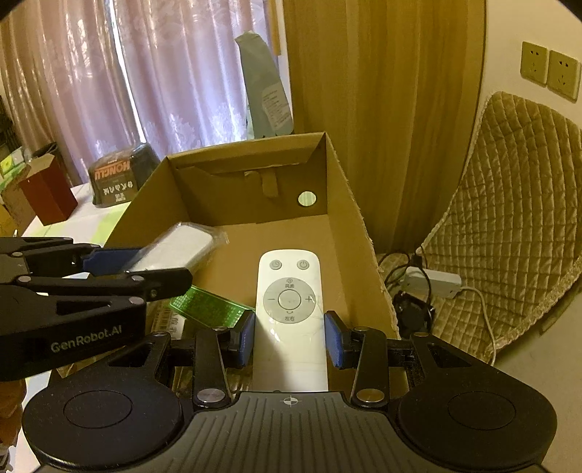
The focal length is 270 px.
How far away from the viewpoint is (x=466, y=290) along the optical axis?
58.8cm

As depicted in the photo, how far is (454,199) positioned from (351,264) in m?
0.571

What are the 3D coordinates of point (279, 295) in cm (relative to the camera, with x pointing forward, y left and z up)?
(15.2, 0.6, -2.4)

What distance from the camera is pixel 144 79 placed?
1084 millimetres

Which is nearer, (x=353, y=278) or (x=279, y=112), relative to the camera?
(x=353, y=278)

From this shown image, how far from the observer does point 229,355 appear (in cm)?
9.5

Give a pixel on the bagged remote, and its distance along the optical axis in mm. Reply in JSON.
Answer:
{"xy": [175, 247], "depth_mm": 179}

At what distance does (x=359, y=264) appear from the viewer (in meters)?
0.196

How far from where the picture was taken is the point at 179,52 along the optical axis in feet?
3.338

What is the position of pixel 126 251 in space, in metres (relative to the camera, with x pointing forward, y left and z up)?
(0.170, 0.117, 0.001)

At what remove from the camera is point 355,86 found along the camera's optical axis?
1.681ft

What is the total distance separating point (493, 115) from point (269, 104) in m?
0.485

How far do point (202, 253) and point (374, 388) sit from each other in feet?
0.495

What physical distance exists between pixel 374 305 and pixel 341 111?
53.7cm

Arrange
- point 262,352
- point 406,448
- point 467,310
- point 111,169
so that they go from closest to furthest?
point 406,448 < point 262,352 < point 111,169 < point 467,310

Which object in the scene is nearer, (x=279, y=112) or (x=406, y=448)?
(x=406, y=448)

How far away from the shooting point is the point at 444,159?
0.649 metres

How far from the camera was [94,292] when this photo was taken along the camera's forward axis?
95 mm
